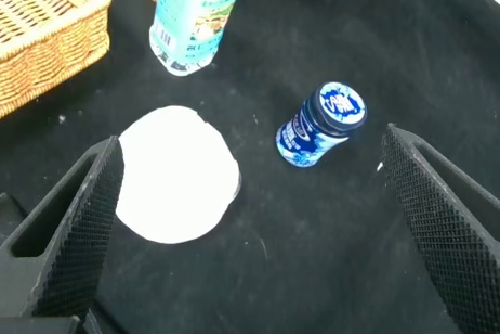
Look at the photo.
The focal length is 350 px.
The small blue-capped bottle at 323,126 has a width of 1.7 in.
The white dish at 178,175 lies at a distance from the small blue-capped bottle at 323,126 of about 4.8 in.
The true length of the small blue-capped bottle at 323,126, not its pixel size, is 3.4 in.
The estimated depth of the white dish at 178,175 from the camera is 10.7 in.
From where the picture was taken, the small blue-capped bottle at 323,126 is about 11.1 in away.
